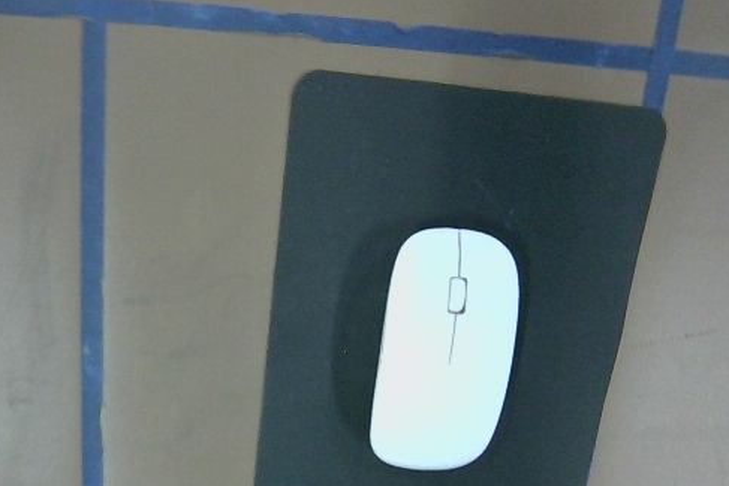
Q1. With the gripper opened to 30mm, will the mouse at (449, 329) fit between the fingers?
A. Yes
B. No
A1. B

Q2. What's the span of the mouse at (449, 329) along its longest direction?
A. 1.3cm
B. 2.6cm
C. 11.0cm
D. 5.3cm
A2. C

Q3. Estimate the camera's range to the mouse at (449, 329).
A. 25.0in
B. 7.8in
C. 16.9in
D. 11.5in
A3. D

